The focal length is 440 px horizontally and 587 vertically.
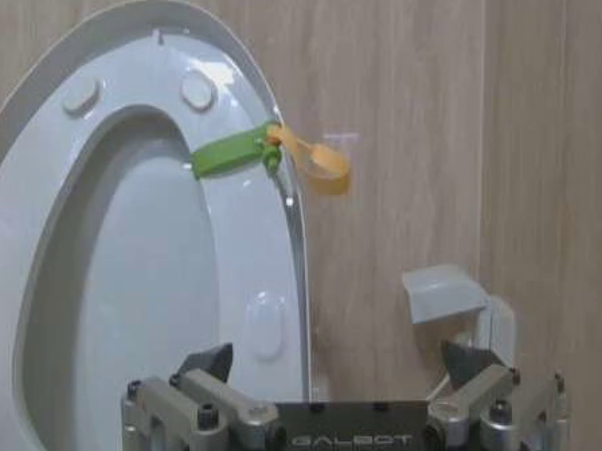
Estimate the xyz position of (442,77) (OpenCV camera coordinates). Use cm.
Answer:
(24.9, -19.6, 75.1)

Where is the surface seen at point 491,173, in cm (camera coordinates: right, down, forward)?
(32.1, -6.6, 71.8)

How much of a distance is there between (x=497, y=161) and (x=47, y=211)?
628mm

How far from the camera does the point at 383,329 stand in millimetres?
782

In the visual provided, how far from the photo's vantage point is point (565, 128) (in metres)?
0.50

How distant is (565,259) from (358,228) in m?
0.35

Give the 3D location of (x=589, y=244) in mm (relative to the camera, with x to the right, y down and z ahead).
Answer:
(312, 16, 452)

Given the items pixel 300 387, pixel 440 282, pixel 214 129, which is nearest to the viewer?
pixel 300 387

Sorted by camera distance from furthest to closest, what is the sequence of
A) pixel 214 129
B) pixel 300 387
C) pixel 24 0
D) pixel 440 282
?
pixel 24 0, pixel 440 282, pixel 214 129, pixel 300 387

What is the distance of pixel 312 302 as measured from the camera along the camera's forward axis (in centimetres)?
78.9

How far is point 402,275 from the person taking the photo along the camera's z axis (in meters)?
0.78

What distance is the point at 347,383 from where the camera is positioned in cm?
79.0

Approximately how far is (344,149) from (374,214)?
101 millimetres

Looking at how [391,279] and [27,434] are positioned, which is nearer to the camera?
[27,434]

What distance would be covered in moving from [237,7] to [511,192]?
0.51m

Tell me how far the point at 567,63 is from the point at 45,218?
1.960ft

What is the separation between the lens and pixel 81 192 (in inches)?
18.96

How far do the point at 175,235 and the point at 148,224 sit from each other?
3.3 centimetres

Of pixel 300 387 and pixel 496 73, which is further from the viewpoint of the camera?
pixel 496 73

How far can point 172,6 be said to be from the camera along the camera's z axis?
511mm

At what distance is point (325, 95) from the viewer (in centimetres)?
76.3

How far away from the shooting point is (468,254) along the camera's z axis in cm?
76.7

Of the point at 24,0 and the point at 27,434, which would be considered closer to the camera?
the point at 27,434
